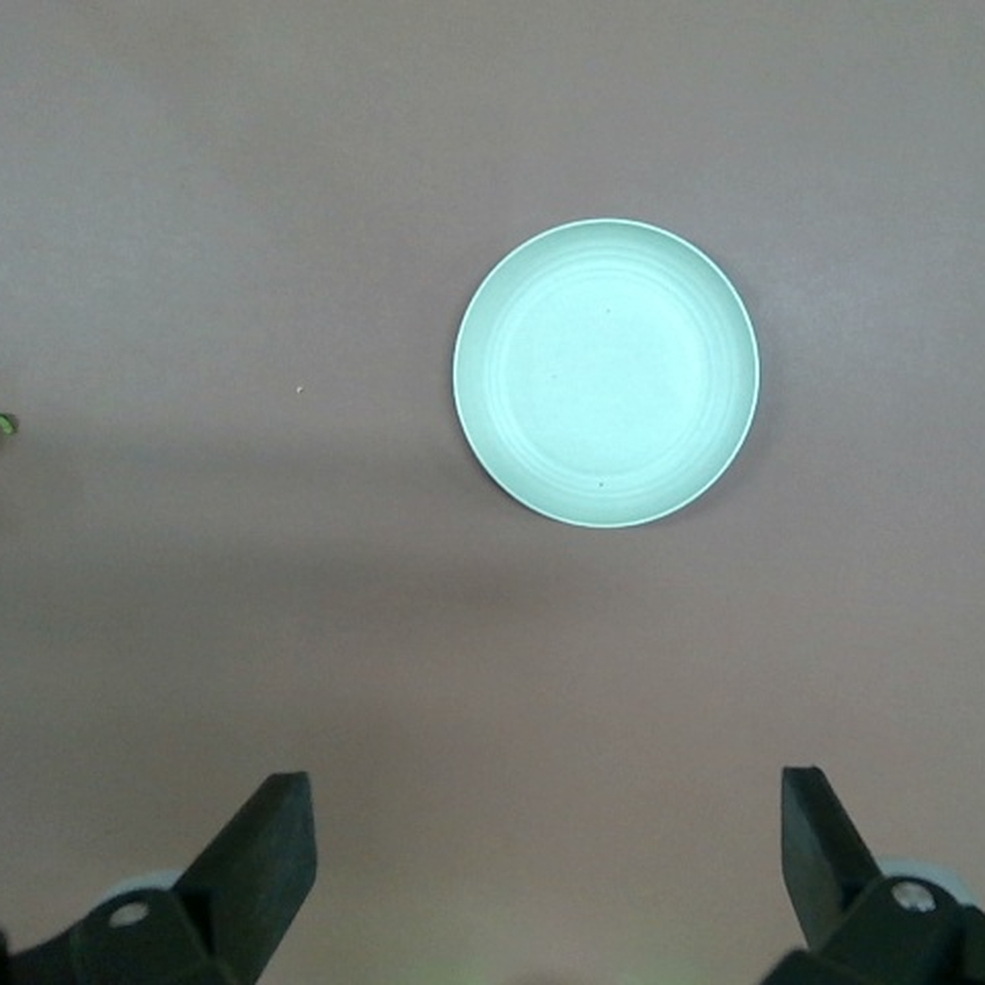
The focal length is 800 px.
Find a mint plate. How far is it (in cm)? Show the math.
Pixel: (604, 372)
Edge pixels: (605, 220), (605, 528)
Apparent size = 528 − 220 = 308 px
Physical size ≈ 22.8 cm
Distance from the camera = focal length × physical size ÷ apparent size = 800 × 22.8 ÷ 308 = 59.2 cm
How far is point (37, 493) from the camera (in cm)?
63.2
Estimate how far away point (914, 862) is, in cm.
65.6
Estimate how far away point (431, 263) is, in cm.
59.8
